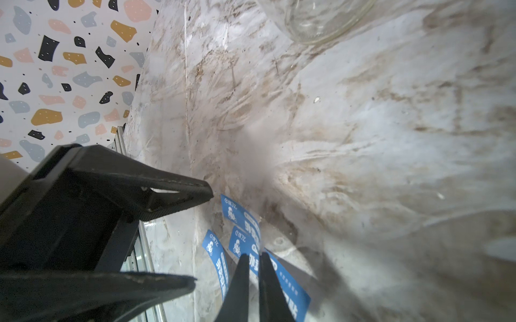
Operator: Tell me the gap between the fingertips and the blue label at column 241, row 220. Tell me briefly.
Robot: 0.053 metres away.
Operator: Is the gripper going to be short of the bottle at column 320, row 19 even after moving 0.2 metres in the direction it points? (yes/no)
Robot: No
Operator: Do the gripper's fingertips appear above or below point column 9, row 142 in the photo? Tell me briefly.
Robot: The gripper's fingertips appear below point column 9, row 142 in the photo.
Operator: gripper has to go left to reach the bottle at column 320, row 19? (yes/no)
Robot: No
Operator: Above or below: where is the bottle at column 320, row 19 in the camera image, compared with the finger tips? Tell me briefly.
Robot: In the camera image, the bottle at column 320, row 19 is above the finger tips.
